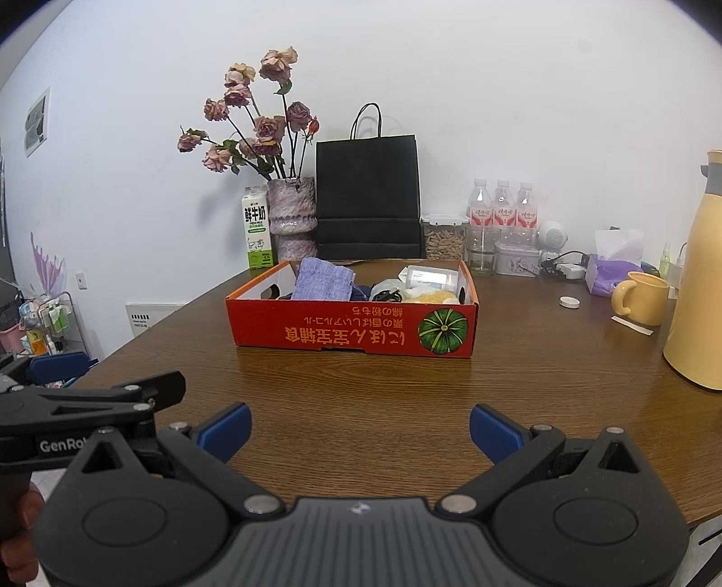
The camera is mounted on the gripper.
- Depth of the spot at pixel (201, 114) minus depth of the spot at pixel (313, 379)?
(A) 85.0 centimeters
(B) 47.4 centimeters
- B
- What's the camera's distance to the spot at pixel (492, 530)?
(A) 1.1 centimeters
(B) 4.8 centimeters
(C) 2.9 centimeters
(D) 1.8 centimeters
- B
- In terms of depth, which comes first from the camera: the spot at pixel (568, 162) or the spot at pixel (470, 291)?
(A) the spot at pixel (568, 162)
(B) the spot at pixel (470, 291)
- B
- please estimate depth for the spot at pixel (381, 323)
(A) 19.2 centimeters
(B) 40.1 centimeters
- B
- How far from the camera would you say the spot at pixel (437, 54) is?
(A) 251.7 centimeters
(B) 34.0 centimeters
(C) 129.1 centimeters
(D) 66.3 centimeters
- D
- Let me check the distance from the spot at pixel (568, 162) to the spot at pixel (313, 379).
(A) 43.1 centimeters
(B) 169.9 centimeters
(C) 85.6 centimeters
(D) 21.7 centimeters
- C
